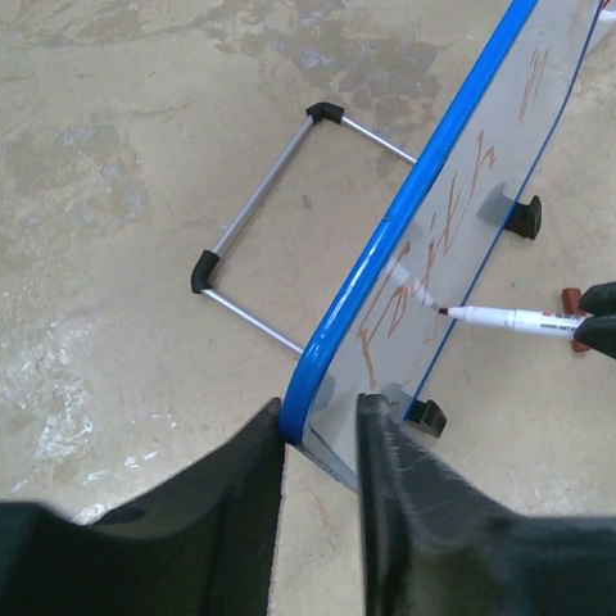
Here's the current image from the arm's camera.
<question>Which way must you shift to be aligned with the white marker at <529, 321>: left or right? Format: JSON</question>
<answer>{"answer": "right"}</answer>
<question>How far does the TCP still need to travel forward to reach the level of the white marker at <529, 321> in millimetres? A rough figure will do. Format: JSON</question>
<answer>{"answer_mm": 65}</answer>
